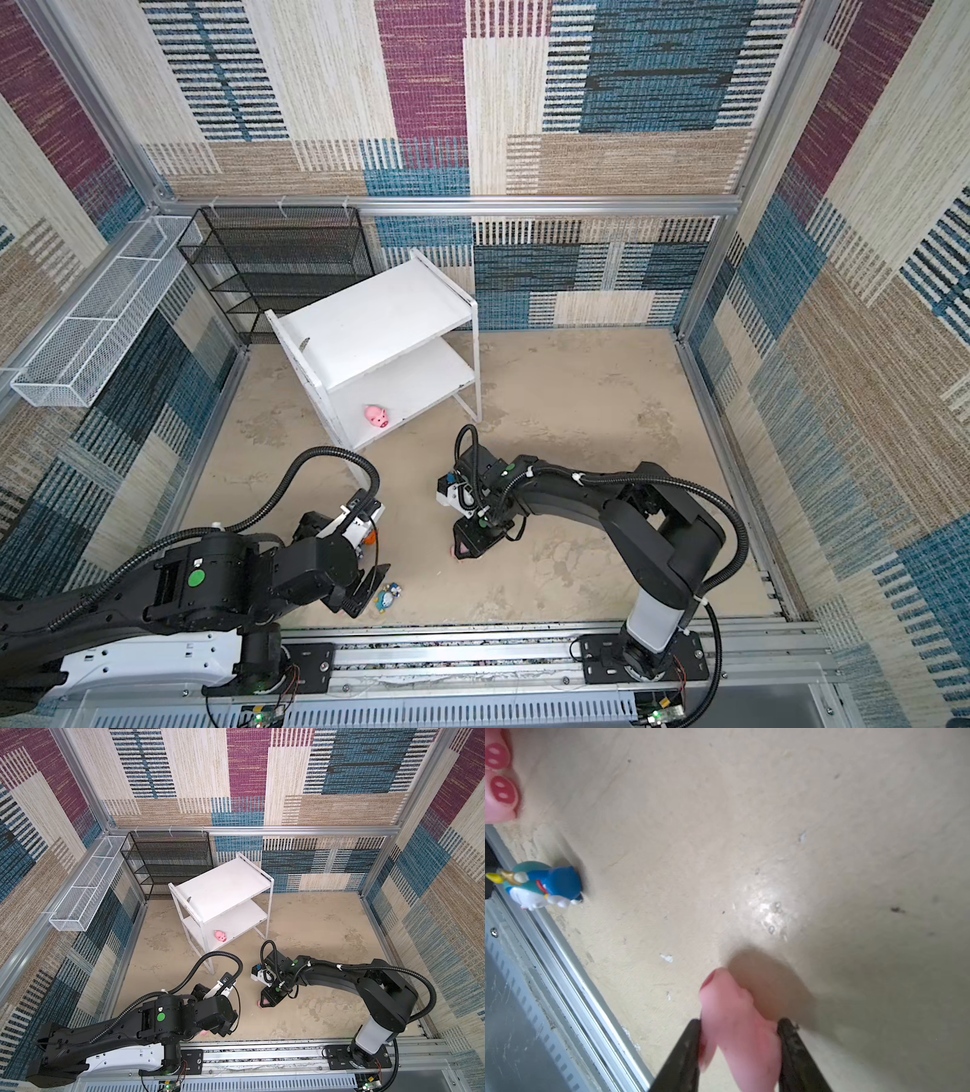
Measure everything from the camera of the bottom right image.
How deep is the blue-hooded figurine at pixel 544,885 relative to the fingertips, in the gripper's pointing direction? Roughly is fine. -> 7 centimeters.
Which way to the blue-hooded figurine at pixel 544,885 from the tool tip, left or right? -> Left.
